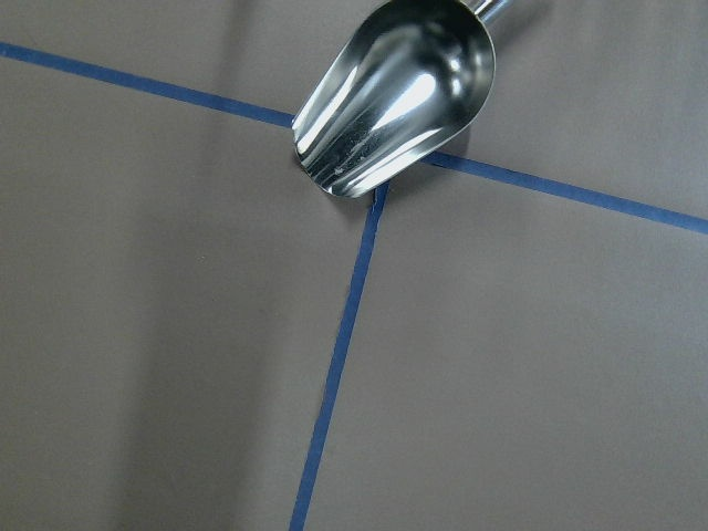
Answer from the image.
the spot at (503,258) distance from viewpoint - 38 cm
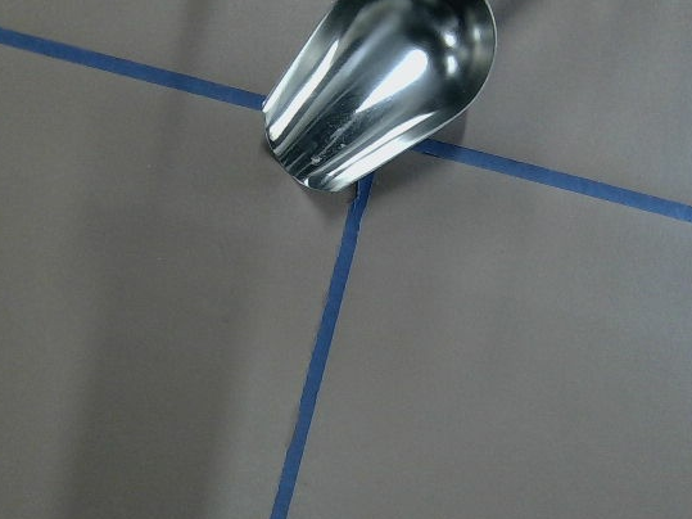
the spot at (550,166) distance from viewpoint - 38 cm
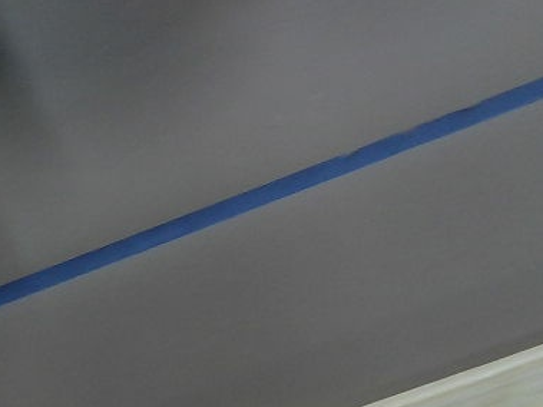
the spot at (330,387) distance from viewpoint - 33 cm
